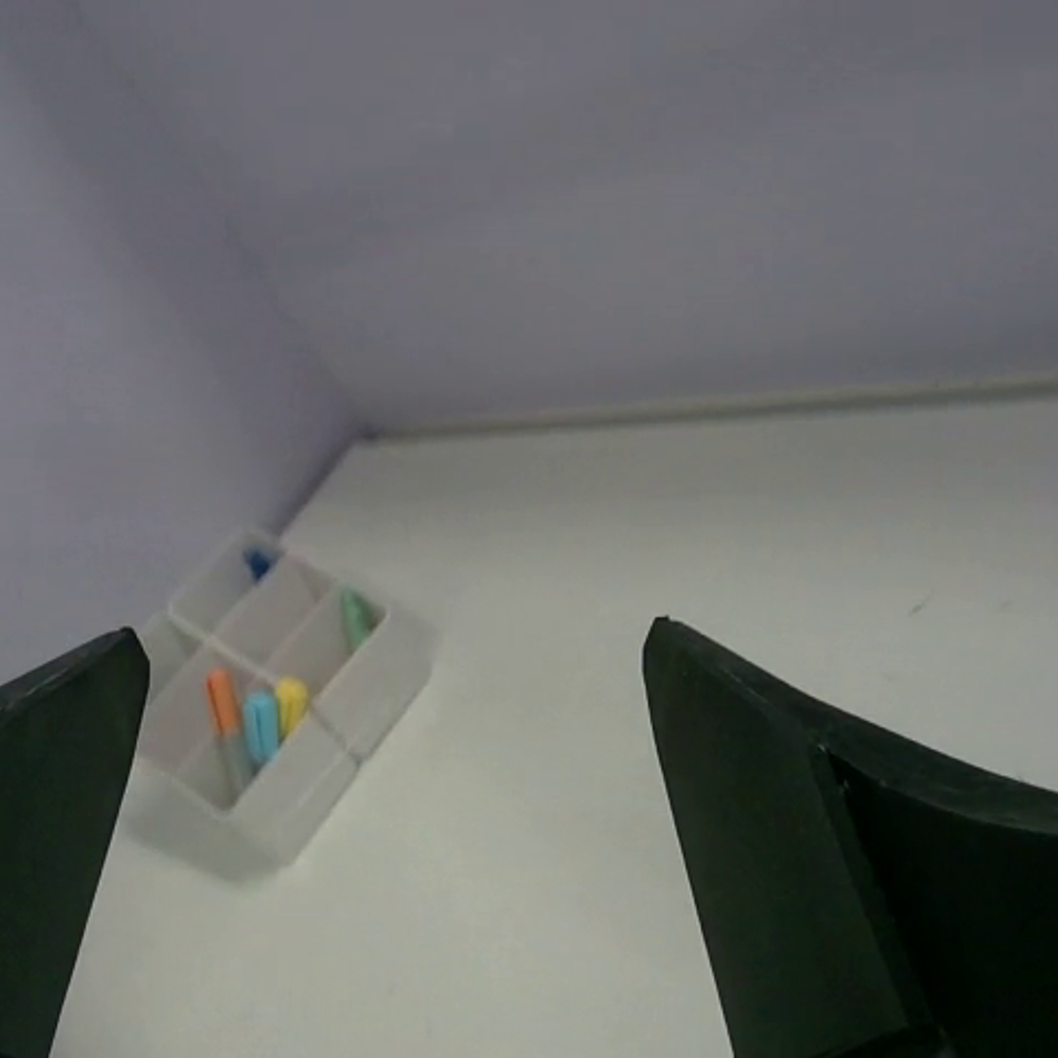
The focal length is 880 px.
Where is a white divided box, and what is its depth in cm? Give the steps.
Position in the image: (265, 629)
Edge pixels: (144, 627), (351, 780)
Apparent size = sqrt((351 - 144)^2 + (780 - 627)^2) = 257 px
True size ≈ 19.7 cm
Distance from the camera = focal length * true size / apparent size = 880 * 19.7 / 257 = 67.5 cm
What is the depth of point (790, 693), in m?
0.111
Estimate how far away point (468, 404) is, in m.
0.939
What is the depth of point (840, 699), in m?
0.488
